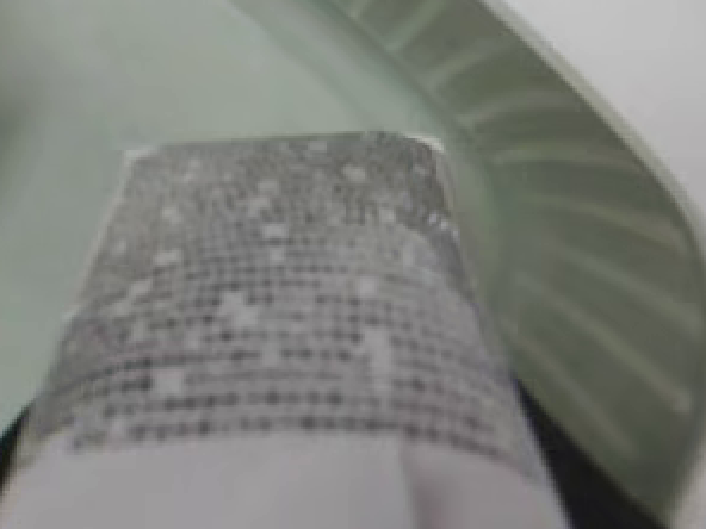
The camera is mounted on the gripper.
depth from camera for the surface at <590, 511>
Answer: 9.2 centimeters.
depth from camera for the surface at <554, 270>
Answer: 30.9 centimeters.
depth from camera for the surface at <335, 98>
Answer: 29.5 centimeters.
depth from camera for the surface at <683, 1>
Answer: 29.8 centimeters.
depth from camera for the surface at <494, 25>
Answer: 27.8 centimeters.
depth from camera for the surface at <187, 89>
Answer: 29.5 centimeters.
